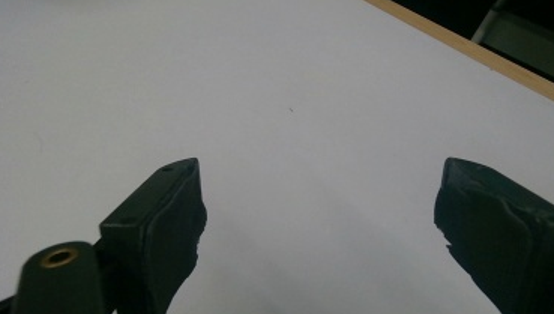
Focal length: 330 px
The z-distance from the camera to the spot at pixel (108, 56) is 24 centimetres.
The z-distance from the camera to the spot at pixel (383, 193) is 19 centimetres.
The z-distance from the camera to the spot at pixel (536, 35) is 127 centimetres.
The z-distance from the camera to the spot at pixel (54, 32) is 25 centimetres.
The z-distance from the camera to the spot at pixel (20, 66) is 22 centimetres.
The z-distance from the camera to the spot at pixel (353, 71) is 28 centimetres.
